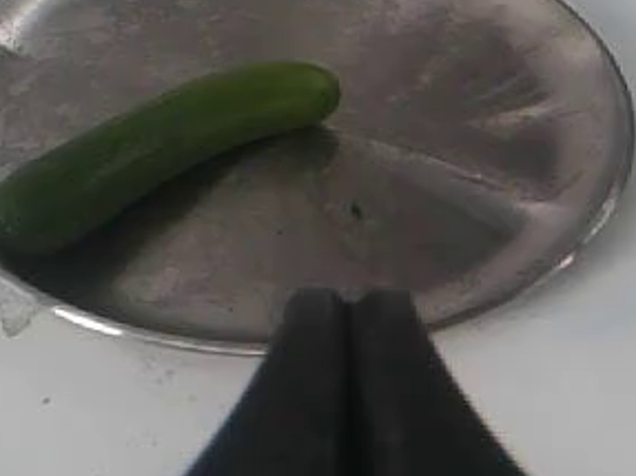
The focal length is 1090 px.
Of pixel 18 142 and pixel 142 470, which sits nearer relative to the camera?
pixel 142 470

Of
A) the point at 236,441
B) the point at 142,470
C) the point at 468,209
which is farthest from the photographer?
the point at 468,209

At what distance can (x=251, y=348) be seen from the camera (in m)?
0.303

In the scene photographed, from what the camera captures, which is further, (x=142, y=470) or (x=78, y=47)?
(x=78, y=47)

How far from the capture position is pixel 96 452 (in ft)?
0.971

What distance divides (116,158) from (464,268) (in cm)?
11.6

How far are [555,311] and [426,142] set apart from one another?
0.280 feet

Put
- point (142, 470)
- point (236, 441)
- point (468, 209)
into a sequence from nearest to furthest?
1. point (236, 441)
2. point (142, 470)
3. point (468, 209)

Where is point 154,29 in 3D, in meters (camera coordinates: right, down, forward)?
(-0.066, -0.083, 0.430)

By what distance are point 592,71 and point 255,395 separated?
1.089ft

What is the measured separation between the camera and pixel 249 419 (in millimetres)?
91

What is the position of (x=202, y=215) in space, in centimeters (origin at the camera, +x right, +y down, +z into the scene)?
(-3.8, -0.7, 36.3)

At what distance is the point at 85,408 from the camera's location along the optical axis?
0.306 meters

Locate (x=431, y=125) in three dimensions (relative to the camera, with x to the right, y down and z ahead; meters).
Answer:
(0.042, -0.041, 0.401)

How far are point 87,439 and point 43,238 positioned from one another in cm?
6.5

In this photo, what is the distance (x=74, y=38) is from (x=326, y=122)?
0.110 metres

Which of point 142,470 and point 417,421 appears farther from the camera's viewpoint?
point 142,470

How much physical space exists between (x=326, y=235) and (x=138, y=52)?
12.3cm

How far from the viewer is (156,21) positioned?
0.433 m

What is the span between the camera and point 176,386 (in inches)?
12.33

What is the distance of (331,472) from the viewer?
8.5 cm

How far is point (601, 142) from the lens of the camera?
375 millimetres

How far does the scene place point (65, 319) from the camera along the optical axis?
33.1 centimetres
